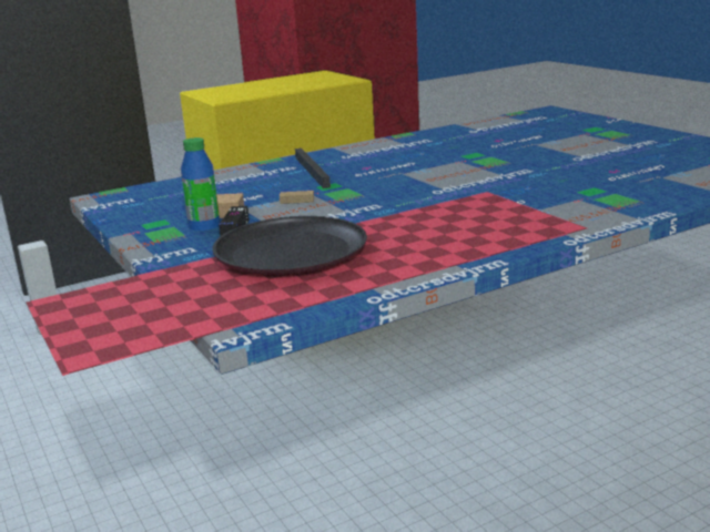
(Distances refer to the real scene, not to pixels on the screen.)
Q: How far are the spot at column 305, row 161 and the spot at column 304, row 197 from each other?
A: about 19.6 cm
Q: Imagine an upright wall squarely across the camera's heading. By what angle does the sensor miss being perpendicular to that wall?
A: about 68 deg
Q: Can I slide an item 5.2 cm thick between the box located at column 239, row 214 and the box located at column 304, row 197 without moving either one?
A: yes
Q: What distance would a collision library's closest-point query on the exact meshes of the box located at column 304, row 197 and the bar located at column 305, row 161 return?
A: about 5.5 cm
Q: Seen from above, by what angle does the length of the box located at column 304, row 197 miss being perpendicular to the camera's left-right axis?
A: about 88 deg
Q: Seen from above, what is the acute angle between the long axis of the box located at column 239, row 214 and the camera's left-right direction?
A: about 85 deg
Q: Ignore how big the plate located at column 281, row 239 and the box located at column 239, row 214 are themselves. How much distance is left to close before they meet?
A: about 0.6 cm
